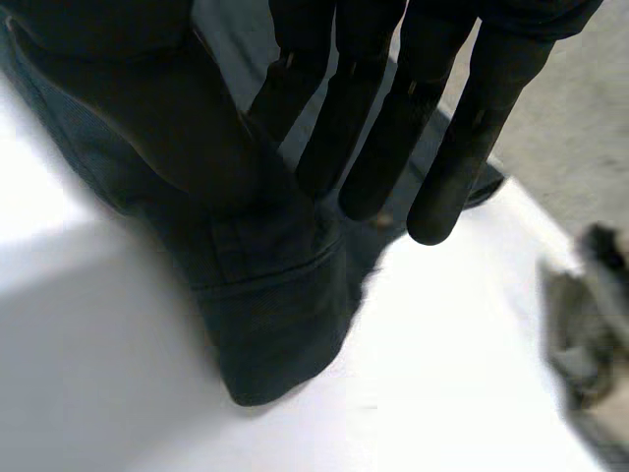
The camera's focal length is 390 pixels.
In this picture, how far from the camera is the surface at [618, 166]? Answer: 54.9 cm.
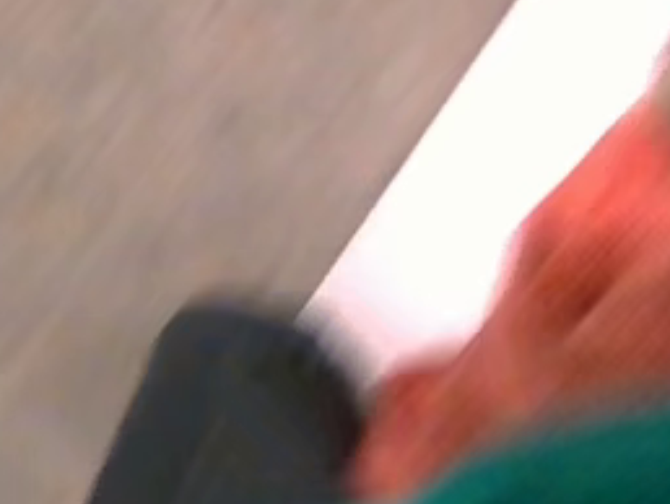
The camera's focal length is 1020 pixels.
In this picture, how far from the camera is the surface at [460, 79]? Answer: 60.7 cm.
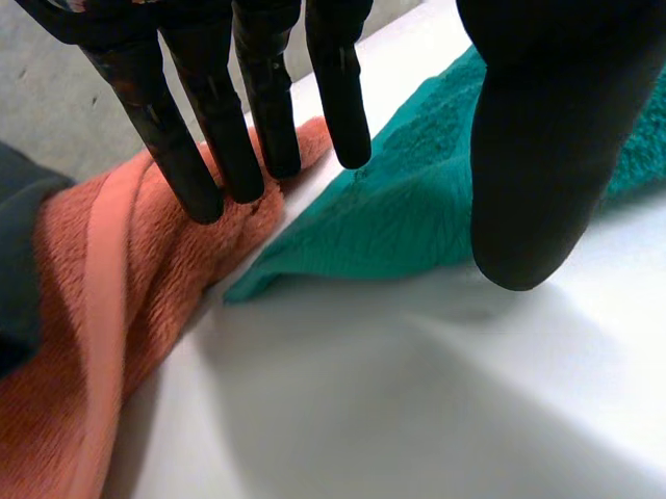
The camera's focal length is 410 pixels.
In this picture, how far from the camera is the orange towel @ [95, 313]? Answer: 13.0 cm.
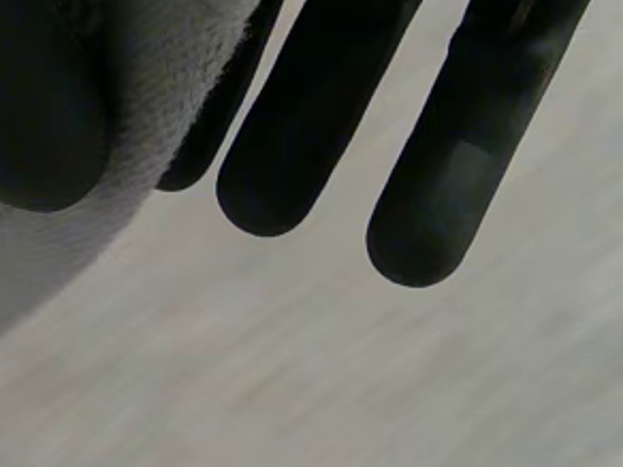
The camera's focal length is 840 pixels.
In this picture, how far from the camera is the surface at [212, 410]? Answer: 53.0 cm.
